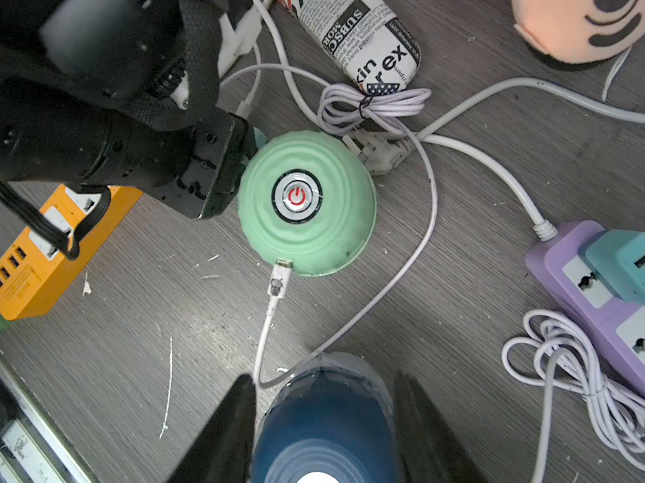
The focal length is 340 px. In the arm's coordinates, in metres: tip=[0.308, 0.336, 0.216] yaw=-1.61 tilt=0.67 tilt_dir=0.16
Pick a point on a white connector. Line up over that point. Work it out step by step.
White connector: at (279, 281)
Spot straight below the gripper: (367, 308)
Gap right in the image ≈ -0.042 m
Gap up in the image ≈ 0.024 m
Image right, in the arm's axes = (cos(yaw), sin(yaw)) = (cos(-1.61), sin(-1.61)) = (-0.039, -0.999)
Image up, in the arm's axes = (-sin(yaw), cos(yaw)) = (0.999, -0.039)
Move = gap right × image right + gap up × image up = -0.042 × (-0.039, -0.999) + 0.024 × (0.999, -0.039) = (0.026, 0.041) m
New position = tip + move = (0.308, 0.336) + (0.026, 0.041) = (0.334, 0.377) m
Length of the move = √(0.026² + 0.041²) = 0.049 m
Lined up before moving (within 0.02 m)? 0.049 ≥ 0.02, so no
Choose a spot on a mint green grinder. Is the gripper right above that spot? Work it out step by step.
Mint green grinder: at (307, 204)
Spot straight below the gripper: (367, 308)
Gap right in the image ≈ -0.025 m
Gap up in the image ≈ 0.063 m
Image right, in the arm's axes = (cos(yaw), sin(yaw)) = (cos(-1.61), sin(-1.61)) = (-0.039, -0.999)
Image up, in the arm's axes = (-sin(yaw), cos(yaw)) = (0.999, -0.039)
Move = gap right × image right + gap up × image up = -0.025 × (-0.039, -0.999) + 0.063 × (0.999, -0.039) = (0.064, 0.023) m
New position = tip + move = (0.308, 0.336) + (0.064, 0.023) = (0.372, 0.359) m
Length of the move = √(0.064² + 0.023²) = 0.068 m
Lined up (within 0.02 m)? 0.068 ≥ 0.02, so no
